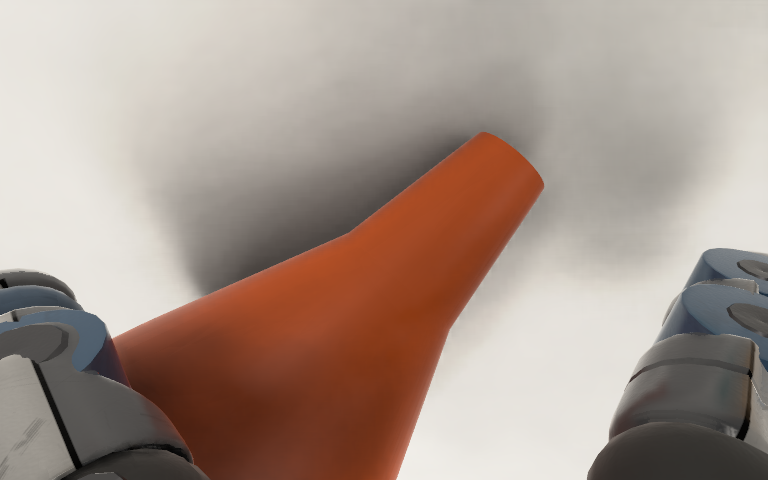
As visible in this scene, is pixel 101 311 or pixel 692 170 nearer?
pixel 692 170

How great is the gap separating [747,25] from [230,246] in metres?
0.181

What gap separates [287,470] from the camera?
0.084m

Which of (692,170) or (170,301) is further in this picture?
(170,301)

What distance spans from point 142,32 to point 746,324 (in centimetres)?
16.2

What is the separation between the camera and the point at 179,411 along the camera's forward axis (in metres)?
0.086

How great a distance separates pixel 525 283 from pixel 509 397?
7.0 centimetres

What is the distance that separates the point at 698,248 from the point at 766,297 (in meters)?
0.084

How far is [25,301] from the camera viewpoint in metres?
0.081

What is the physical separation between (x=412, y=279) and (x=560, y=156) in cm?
7.0

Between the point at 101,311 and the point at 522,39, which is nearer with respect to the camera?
the point at 522,39

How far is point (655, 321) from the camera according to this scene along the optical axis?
158 mm

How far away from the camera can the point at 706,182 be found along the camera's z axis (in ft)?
0.417

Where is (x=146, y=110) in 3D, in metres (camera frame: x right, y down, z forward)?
(-0.079, -0.043, 0.125)

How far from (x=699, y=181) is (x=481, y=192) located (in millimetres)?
85

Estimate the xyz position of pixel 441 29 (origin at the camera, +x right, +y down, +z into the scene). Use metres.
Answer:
(0.017, -0.061, 0.109)

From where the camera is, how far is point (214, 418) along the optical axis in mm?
85

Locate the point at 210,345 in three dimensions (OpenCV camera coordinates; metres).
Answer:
(-0.044, 0.027, 0.094)

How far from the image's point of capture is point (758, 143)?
12.0cm

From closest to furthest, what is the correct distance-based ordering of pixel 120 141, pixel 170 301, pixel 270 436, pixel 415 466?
1. pixel 270 436
2. pixel 120 141
3. pixel 170 301
4. pixel 415 466

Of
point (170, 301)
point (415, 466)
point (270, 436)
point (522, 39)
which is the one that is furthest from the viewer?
point (415, 466)

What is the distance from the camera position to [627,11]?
0.104 metres

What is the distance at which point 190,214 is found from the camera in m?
0.144
